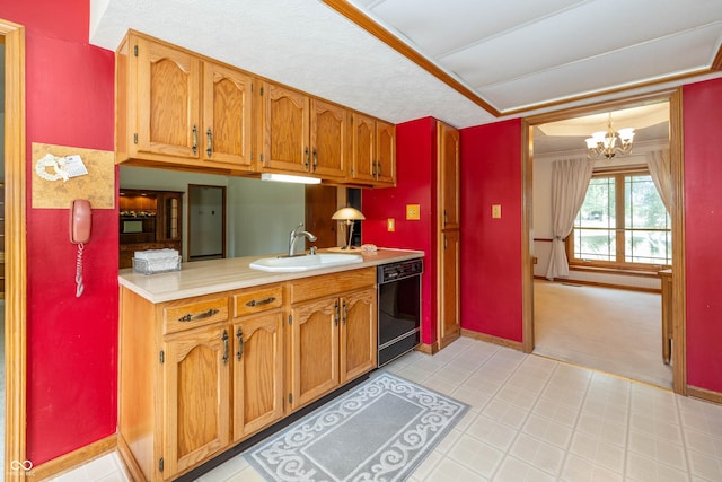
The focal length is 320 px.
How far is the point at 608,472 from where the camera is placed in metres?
1.60

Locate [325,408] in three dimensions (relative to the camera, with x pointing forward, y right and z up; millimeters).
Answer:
(2170, -239, -1122)

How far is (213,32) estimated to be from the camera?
5.30ft

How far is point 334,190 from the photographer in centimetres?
479

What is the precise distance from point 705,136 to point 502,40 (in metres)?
1.71

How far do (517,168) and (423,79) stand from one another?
1475mm

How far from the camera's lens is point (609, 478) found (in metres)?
1.56

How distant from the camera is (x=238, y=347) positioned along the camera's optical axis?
5.48 feet

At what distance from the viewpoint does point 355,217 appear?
295 cm

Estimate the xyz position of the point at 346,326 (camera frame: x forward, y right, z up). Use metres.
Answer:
(2.31, -0.10, -0.61)

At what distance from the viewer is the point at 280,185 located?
5.42m

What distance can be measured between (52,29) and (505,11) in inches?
86.7

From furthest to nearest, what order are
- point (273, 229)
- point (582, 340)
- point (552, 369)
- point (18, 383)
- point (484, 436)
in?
1. point (273, 229)
2. point (582, 340)
3. point (552, 369)
4. point (484, 436)
5. point (18, 383)

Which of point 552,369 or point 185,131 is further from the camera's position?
point 552,369

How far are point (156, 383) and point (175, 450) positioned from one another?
13.3 inches

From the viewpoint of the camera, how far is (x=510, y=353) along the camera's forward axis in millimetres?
3059

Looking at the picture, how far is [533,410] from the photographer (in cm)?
213

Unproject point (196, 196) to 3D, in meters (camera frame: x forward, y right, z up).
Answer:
(6.74, -3.43, 0.92)

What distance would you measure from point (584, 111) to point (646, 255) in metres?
4.37

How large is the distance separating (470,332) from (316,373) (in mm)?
1985

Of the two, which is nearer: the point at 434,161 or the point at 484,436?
the point at 484,436

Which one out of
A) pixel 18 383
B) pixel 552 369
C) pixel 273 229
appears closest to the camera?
pixel 18 383

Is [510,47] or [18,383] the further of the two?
[510,47]
